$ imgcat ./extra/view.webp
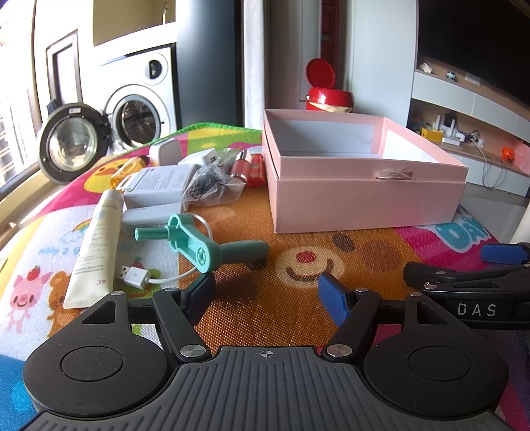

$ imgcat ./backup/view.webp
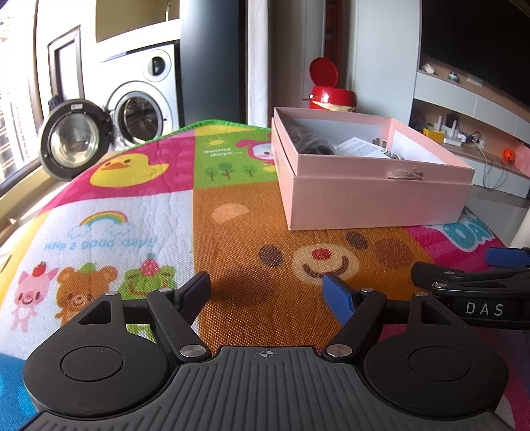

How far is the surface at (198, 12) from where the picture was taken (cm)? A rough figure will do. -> The camera is 87 cm from the surface at (198, 12).
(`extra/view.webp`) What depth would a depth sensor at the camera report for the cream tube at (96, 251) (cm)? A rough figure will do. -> Around 16 cm.
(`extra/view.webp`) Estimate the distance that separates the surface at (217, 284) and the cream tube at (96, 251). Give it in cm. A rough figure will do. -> Just about 10 cm.
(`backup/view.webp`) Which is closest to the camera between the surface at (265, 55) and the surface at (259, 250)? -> The surface at (259, 250), it seems.
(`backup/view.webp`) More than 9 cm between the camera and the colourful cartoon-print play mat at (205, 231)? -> Yep
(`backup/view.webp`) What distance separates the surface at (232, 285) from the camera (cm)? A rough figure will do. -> The surface at (232, 285) sits about 16 cm away.
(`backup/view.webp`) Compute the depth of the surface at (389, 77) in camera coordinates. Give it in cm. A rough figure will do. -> I'd say 129 cm.
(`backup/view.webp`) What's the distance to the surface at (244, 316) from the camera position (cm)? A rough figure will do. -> Somewhere near 14 cm.
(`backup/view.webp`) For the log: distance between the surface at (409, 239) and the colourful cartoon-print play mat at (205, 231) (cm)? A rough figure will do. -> About 19 cm, straight-line.
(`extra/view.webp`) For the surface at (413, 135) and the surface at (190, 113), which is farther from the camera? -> The surface at (190, 113) is further.
